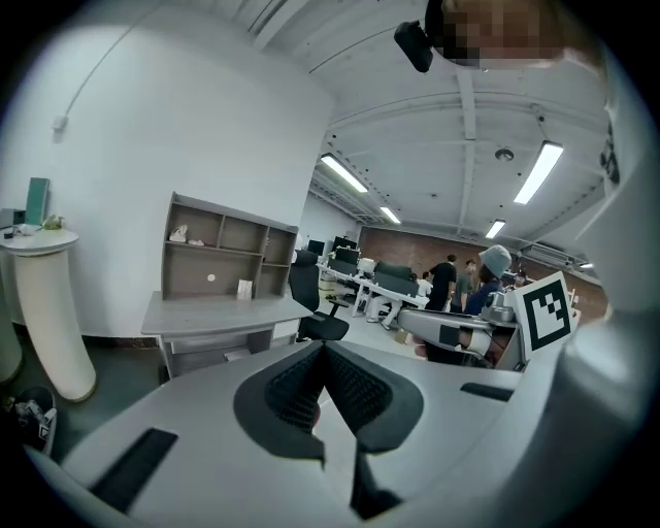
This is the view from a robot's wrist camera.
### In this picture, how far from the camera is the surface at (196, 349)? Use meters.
0.840 meters

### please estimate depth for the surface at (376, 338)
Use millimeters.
2347 millimeters

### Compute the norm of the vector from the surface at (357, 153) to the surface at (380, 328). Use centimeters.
312.3 centimeters

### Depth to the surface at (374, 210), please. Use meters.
4.929 meters

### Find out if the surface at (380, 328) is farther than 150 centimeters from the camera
Yep

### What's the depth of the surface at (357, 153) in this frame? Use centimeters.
214.7 centimeters

